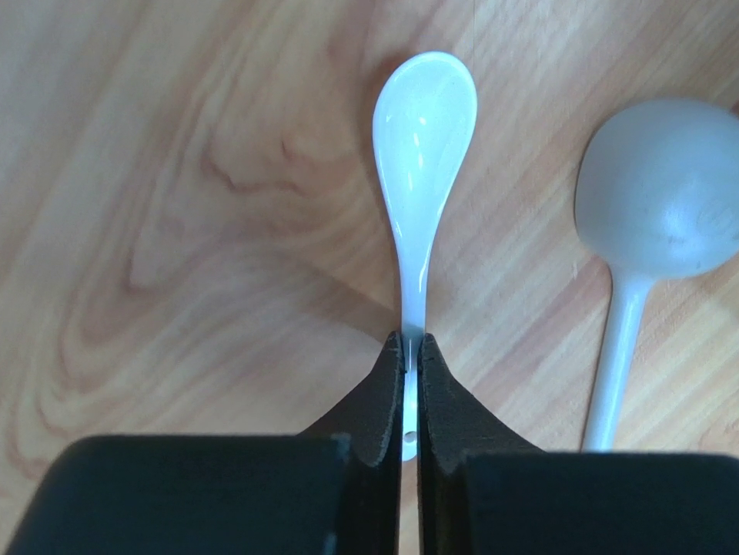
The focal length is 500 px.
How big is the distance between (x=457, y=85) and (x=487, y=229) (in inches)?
1.57

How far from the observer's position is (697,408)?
0.175 meters

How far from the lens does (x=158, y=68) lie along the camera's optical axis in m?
0.116

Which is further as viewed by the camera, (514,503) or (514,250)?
(514,250)

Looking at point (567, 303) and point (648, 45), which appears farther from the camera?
point (567, 303)

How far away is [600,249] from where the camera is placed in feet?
0.439

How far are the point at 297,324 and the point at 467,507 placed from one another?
11.6 centimetres

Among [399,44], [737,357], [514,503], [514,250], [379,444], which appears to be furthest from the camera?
[737,357]

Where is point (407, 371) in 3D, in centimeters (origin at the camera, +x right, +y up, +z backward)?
(0.9, -2.1, -11.1)

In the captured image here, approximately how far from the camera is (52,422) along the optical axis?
15.7 cm

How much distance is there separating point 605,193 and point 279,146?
0.083 meters

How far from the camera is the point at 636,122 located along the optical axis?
0.120 m

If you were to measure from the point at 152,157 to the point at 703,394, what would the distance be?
0.195 metres

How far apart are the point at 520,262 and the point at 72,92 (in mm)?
119

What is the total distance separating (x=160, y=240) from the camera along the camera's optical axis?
0.134 metres

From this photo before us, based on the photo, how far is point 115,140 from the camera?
0.123 metres

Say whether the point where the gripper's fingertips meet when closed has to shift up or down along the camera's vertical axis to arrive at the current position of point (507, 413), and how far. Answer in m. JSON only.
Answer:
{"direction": "down", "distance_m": 0.027}

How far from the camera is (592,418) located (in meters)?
0.171

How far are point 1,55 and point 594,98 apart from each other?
0.137 m

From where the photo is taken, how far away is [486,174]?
5.17 inches

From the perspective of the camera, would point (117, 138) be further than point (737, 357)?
No

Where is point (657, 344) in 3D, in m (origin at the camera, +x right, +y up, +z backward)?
(0.098, -0.023, -0.160)

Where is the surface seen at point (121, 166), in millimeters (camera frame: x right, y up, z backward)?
(-59, 26, -125)

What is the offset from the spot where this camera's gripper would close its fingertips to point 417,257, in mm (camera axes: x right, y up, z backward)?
(0, 26, 12)

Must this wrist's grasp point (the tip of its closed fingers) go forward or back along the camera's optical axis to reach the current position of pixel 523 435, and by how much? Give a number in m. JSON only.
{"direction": "forward", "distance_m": 0.025}

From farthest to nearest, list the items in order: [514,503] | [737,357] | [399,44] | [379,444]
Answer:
[737,357] > [399,44] > [379,444] > [514,503]

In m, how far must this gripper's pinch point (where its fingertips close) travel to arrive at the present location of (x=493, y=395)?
0.038
